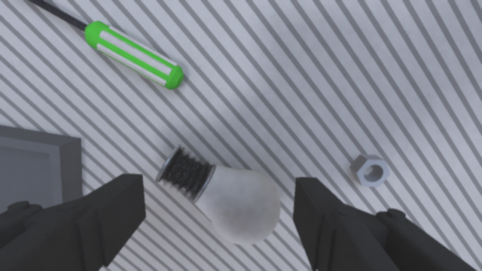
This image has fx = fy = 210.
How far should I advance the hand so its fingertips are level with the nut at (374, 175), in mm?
~45 millimeters
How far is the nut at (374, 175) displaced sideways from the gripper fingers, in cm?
10.2 centimeters to the right
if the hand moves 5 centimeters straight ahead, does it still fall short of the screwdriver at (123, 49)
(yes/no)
No
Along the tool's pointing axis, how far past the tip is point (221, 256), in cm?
~5.3 centimeters
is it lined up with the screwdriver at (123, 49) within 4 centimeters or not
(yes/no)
No
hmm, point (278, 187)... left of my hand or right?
Right
